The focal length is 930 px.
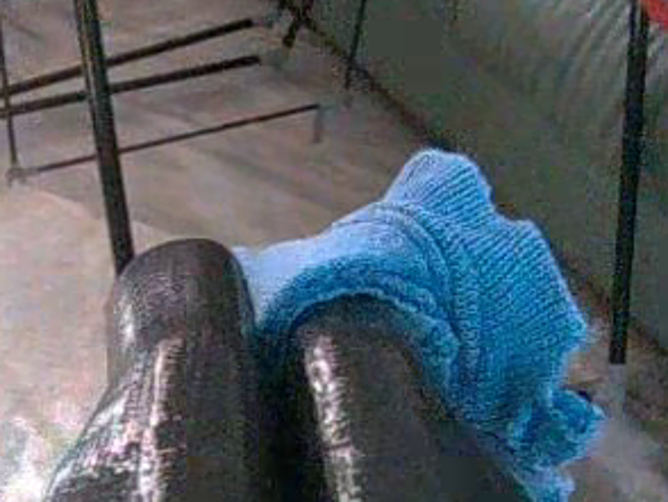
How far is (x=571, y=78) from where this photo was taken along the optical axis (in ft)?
3.269

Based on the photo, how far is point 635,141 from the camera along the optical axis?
0.915m

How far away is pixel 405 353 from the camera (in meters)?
0.076

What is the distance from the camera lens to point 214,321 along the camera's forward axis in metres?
0.075

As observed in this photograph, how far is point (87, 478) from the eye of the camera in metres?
0.060

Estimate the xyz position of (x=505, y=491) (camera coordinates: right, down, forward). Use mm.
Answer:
(11, 16, 64)

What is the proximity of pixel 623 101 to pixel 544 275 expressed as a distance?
0.888 meters

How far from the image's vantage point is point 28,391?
0.923 m

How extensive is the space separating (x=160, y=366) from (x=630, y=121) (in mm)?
898

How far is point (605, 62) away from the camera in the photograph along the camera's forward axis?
95.4cm

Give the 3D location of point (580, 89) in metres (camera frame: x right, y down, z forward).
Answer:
(0.248, -0.166, 0.989)

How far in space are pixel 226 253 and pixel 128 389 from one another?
2.4cm

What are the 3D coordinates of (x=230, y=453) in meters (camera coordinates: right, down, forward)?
(-0.007, 0.014, 0.063)

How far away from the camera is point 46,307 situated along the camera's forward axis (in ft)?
3.314

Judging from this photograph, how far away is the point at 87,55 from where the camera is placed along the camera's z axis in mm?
627
